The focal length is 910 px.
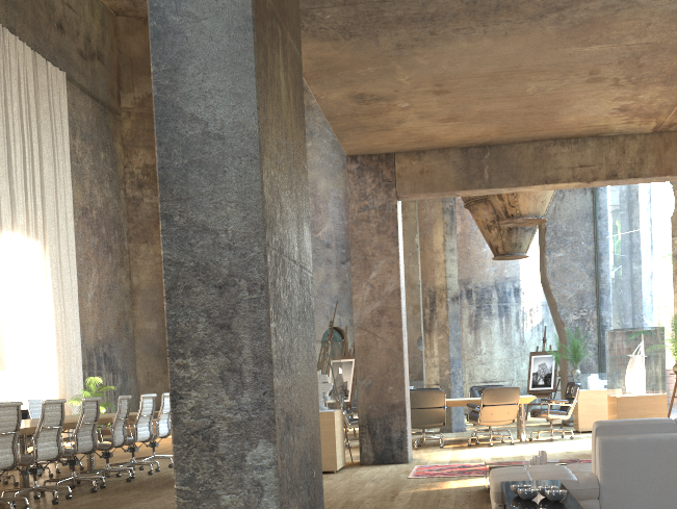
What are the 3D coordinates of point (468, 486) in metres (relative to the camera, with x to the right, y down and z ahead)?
(1.24, 2.19, 8.48)

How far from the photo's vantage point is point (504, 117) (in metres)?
10.3

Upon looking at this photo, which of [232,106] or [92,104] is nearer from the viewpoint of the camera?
[232,106]

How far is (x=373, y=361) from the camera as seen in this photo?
1137 cm

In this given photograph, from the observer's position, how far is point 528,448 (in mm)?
12607

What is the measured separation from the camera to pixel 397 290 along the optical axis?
11.4m

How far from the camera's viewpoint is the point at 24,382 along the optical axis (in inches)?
750

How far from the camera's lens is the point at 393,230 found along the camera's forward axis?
11546 millimetres

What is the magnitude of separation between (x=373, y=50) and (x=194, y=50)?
4408mm

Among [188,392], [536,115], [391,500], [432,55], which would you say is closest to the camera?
[188,392]

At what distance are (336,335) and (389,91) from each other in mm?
17119

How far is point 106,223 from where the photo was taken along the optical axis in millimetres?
24946

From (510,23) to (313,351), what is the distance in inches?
159

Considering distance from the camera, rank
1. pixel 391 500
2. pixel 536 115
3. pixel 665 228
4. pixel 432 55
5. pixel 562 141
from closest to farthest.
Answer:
1. pixel 391 500
2. pixel 432 55
3. pixel 536 115
4. pixel 562 141
5. pixel 665 228

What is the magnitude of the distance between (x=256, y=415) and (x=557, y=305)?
1445cm

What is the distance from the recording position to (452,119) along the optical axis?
1033 centimetres

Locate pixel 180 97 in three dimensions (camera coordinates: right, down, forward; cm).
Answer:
(-65, -63, 395)

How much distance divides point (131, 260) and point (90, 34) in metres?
5.90

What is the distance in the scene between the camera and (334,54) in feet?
27.1

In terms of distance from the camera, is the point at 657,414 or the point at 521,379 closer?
the point at 657,414

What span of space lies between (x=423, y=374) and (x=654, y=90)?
9.54 meters

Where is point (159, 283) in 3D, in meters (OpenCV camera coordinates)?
(-5.12, 0.86, 26.62)

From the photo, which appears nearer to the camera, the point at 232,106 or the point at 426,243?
the point at 232,106
